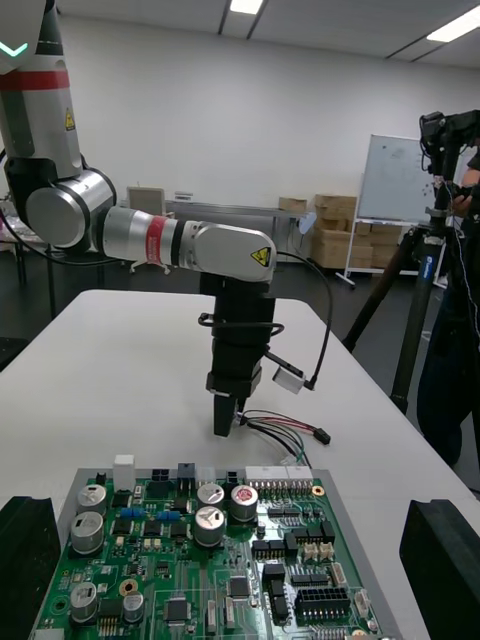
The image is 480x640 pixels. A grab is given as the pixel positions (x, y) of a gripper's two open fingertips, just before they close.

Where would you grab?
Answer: [[313, 575], [329, 635]]

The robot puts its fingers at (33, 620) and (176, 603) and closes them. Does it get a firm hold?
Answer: Yes

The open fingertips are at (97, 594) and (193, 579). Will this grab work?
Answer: No

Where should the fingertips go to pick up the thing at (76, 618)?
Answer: [[54, 613], [158, 604]]

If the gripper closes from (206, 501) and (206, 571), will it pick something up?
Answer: No

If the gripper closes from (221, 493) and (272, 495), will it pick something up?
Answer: No

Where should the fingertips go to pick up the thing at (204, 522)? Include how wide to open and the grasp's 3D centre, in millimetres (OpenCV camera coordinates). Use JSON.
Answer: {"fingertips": [[176, 531], [241, 536]], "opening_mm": 40, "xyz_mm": [-16, 131, 240]}

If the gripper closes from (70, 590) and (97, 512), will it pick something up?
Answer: No

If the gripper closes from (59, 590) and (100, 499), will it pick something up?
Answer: No

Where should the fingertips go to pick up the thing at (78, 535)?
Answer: [[36, 556], [135, 526]]

